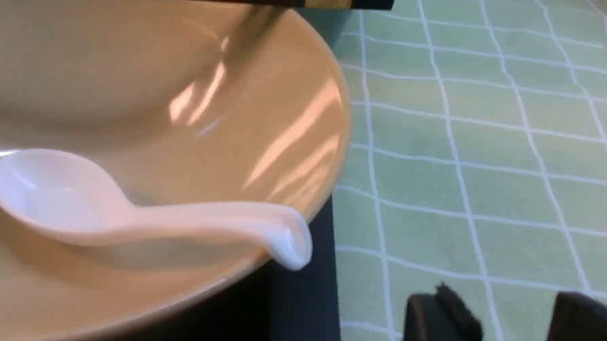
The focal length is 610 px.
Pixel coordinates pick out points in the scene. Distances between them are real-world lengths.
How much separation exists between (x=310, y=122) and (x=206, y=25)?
79 mm

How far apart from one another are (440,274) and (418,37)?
21.7cm

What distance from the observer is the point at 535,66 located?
0.441 m

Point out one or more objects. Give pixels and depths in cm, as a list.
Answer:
- green table (505, 146): 36.7 cm

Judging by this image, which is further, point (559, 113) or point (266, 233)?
point (559, 113)

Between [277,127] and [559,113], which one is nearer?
[277,127]

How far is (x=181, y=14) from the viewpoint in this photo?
284 millimetres

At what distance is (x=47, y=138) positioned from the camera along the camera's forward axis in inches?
11.43

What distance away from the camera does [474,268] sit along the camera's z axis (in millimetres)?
292

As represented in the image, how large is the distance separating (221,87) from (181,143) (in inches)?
1.28

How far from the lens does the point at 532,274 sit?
29.5cm

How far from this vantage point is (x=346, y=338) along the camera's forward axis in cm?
25.3

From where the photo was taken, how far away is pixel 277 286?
226 millimetres

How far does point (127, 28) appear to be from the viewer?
0.945 ft

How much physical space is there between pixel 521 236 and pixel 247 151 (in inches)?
5.79

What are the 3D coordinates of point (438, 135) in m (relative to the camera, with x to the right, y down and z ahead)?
(0.079, -0.021, 0.366)

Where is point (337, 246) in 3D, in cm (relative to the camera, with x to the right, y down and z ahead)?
(1.6, 3.6, 29.0)

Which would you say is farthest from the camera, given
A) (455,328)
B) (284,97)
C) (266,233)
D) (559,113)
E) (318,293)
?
(559,113)
